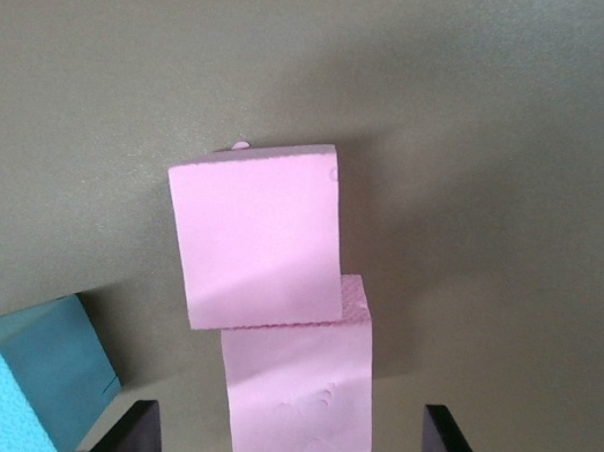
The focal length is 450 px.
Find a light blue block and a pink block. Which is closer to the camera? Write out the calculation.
Light blue block: at (37, 371), depth: about 19.2 cm
Pink block: at (255, 210), depth: about 16.1 cm
Comparison: 16.1 < 19.2
Closer: pink block
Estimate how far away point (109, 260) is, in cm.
22.9
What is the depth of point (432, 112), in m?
0.208
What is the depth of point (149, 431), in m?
0.143
